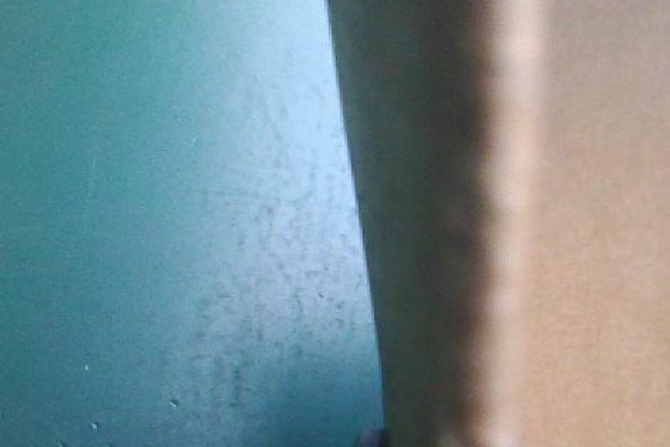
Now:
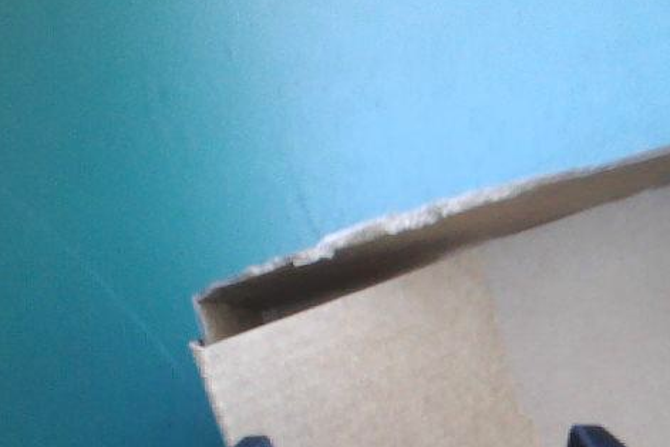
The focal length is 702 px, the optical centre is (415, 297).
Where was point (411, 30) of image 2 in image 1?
out of view
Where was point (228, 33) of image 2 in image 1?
out of view
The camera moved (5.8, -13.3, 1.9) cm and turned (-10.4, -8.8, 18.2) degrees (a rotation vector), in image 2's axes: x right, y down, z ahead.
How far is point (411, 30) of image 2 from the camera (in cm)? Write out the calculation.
Match in image 1: out of view, so can't triangulate
Depth: about 31.7 cm
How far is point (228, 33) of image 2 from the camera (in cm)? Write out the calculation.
Match in image 1: out of view, so can't triangulate
Depth: about 31.2 cm
